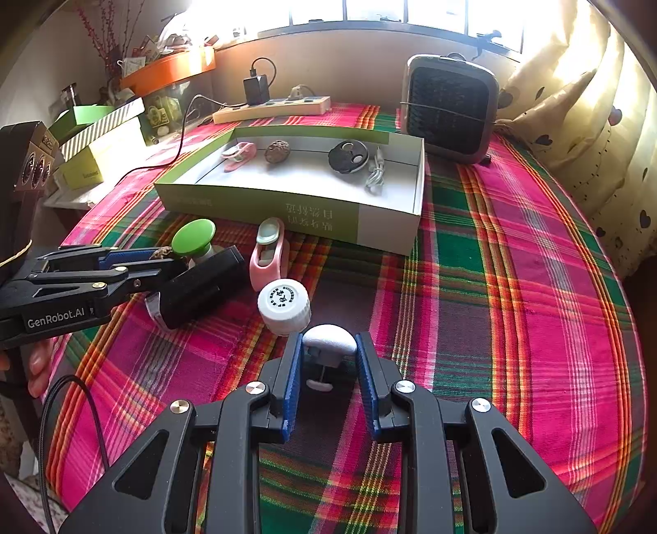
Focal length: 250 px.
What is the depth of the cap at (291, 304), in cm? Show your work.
True size: about 2.6 cm
Edges: (260, 314), (309, 299)
Size in pixels = sqrt((309 - 260)^2 + (314 - 299)^2) = 51 px
Depth = focal length * true size / size in pixels = 250 * 2.6 / 51 = 12.7 cm
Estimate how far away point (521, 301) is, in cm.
13.8
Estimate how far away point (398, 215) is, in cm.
14.4
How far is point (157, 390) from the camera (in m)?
0.113
